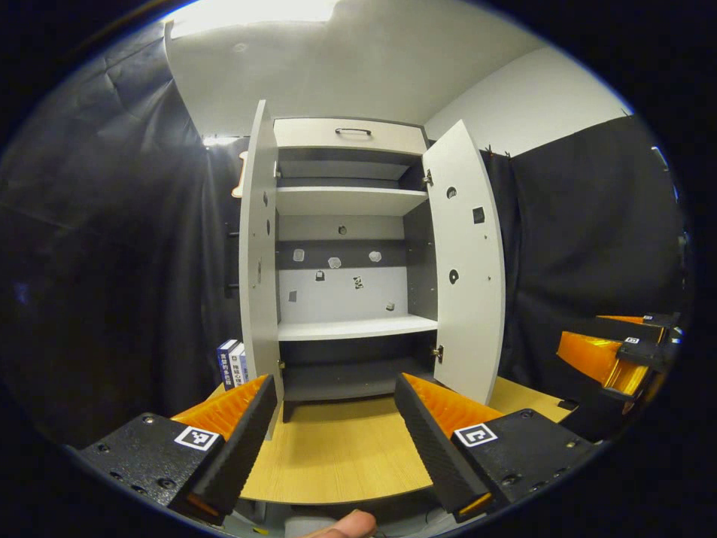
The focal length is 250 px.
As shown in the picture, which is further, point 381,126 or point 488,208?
point 381,126

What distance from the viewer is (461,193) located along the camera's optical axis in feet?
1.662

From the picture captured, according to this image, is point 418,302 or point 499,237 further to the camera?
point 418,302

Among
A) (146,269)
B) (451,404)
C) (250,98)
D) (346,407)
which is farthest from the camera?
(250,98)

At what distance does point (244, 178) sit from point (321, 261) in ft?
1.840

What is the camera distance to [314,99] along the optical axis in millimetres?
1608

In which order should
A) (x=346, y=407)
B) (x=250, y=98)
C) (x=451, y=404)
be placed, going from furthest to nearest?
(x=250, y=98), (x=346, y=407), (x=451, y=404)

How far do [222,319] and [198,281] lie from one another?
0.728ft

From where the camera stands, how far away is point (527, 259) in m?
1.046

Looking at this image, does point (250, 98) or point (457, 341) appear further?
point (250, 98)

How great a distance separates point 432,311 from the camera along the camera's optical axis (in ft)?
2.426

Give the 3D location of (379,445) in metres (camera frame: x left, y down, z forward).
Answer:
(-0.072, 0.518, 0.467)

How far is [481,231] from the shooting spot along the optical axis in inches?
17.80

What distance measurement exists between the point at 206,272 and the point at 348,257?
63.2cm

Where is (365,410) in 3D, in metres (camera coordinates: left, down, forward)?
(-0.035, 0.513, 0.650)

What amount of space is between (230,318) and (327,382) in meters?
0.553

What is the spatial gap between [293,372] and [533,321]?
1.229 metres

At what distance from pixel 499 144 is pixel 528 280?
3.510 ft

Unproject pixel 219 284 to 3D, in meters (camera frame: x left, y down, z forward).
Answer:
(0.606, 0.074, 0.925)

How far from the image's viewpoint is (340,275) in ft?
2.967

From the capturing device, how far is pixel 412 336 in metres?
0.932

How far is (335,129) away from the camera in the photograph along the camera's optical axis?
0.630 m

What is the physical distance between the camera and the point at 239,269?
1.087 ft
